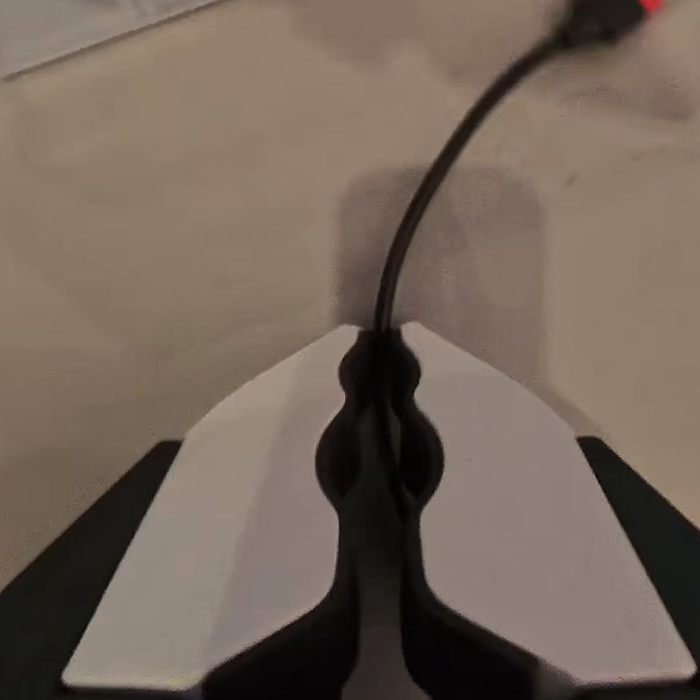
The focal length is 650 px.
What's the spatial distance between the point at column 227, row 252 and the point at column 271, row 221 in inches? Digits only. 0.5
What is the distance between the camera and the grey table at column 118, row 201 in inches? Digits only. 6.2
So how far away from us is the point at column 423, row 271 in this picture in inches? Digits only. 5.9
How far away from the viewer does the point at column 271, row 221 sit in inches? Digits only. 6.0
